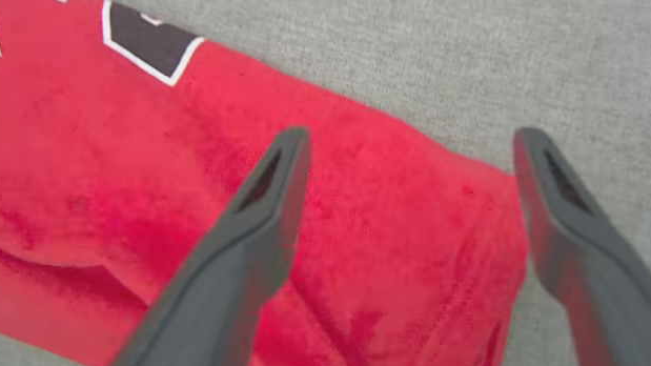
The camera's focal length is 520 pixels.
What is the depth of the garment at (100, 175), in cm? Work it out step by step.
Actual size ~ 13.5 cm
Opposite edges: (30, 342), (165, 23)
Apparent size = sqrt((165 - 30)**2 + (342 - 23)**2) = 346 px
Depth = focal length * actual size / apparent size = 520 * 13.5 / 346 = 20.3 cm
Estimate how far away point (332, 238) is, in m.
0.190
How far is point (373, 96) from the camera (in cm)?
20.6
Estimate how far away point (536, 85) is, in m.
0.205
